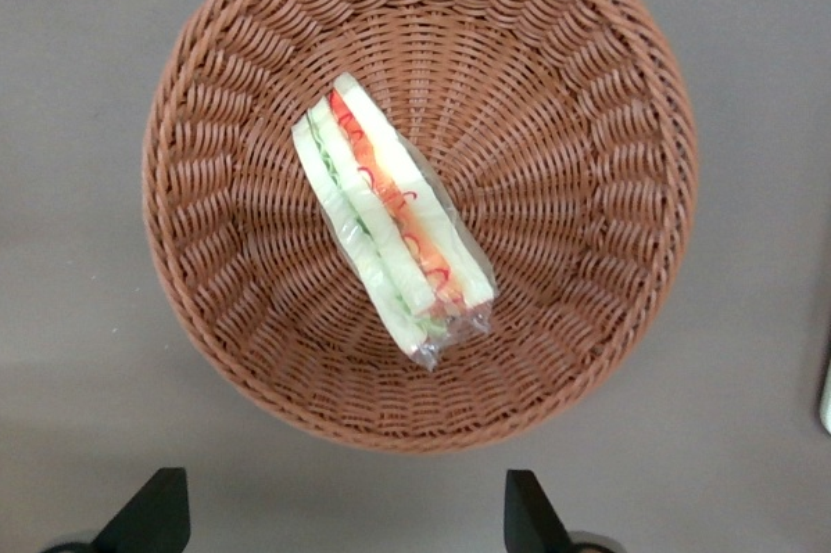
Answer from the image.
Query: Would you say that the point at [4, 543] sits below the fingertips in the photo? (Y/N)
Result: Y.
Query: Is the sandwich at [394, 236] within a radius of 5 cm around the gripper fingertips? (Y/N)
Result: N
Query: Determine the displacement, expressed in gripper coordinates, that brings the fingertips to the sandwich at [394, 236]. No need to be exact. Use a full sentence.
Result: Measured from the fingertips in gripper coordinates, the sandwich at [394, 236] lies 1 cm to the right, 7 cm up and 9 cm forward.
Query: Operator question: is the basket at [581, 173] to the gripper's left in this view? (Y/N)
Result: N
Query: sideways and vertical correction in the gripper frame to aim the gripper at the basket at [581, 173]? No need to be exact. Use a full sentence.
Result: The sideways and vertical offset from the gripper's axis to the basket at [581, 173] is 13 cm to the right and 10 cm up.
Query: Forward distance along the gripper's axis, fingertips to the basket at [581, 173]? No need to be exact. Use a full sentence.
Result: The remaining forward travel before the fingers are even with the basket at [581, 173] is 17 cm.
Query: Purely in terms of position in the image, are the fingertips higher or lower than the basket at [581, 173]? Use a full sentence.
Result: The fingertips are lower in the image.
